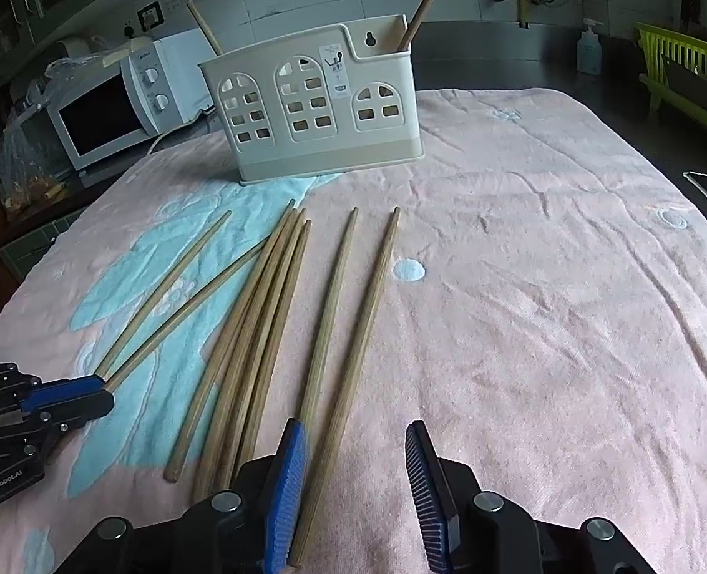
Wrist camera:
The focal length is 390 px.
Input: Does pixel (648, 493) or pixel (66, 256) sit farther from the camera?
Output: pixel (66, 256)
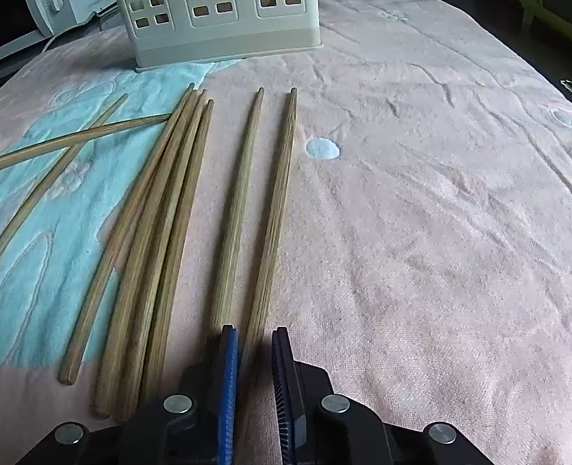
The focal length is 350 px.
Input: Does pixel (4, 86) or pixel (7, 15) sit farther from the camera?
Output: pixel (7, 15)
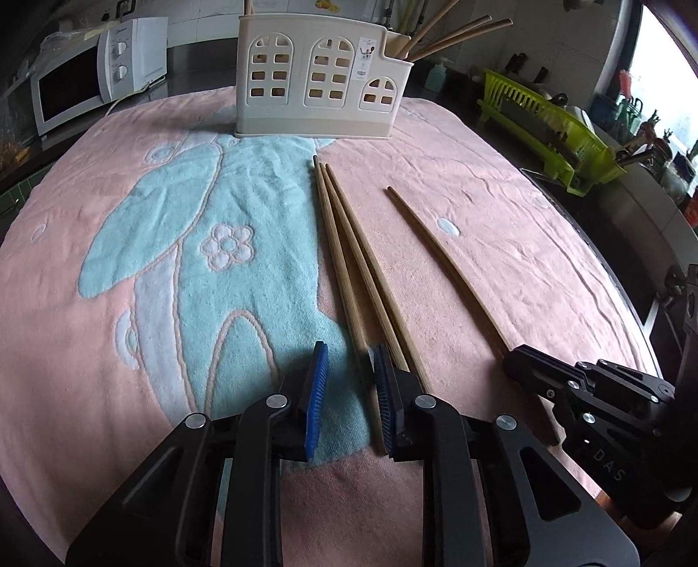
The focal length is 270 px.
Input: Does pixel (563, 210) or pixel (487, 223) sit farther from the camera?
Output: pixel (563, 210)
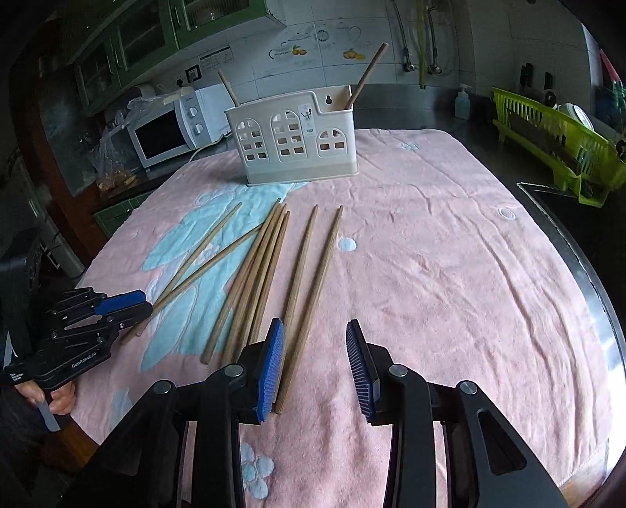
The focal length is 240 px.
Input: Does pixel (387, 248) or pixel (194, 105) sit farther from the camera?
Output: pixel (194, 105)
